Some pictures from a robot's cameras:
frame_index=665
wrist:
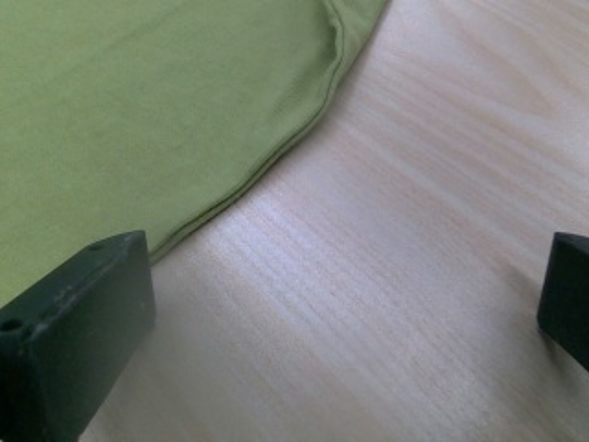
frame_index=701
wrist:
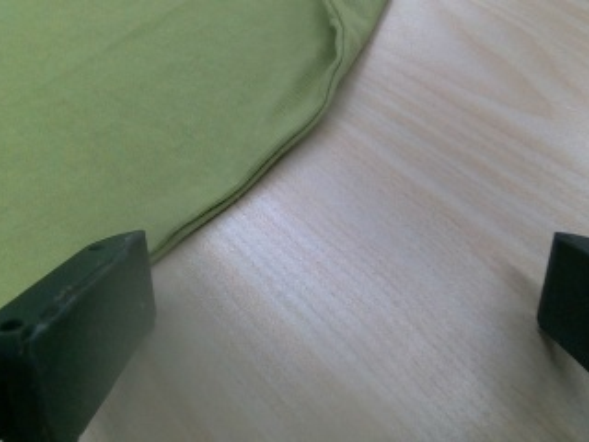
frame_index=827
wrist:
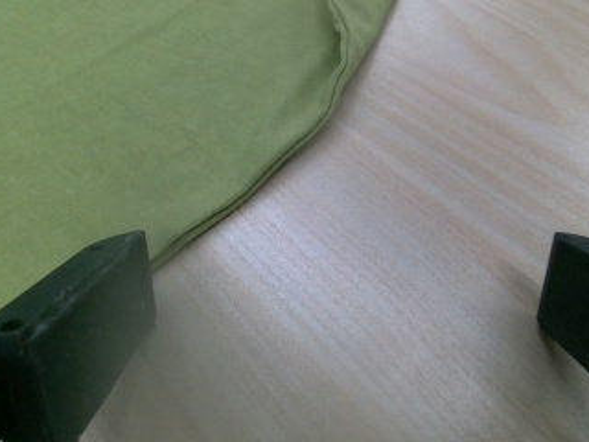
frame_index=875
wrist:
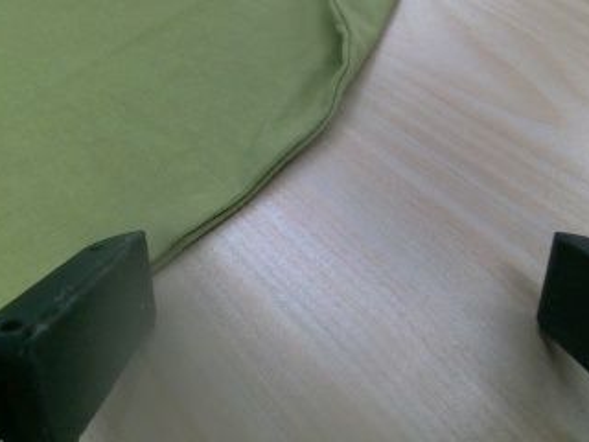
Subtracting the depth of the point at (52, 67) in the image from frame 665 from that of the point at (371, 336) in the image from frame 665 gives -0.043 meters.
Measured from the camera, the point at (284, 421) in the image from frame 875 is 0.087 meters away.
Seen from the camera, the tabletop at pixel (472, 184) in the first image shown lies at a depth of 0.112 meters.
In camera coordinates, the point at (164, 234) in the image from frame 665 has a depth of 0.107 meters.
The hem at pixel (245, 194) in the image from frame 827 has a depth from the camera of 0.112 meters.
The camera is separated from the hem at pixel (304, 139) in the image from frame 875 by 0.119 meters.
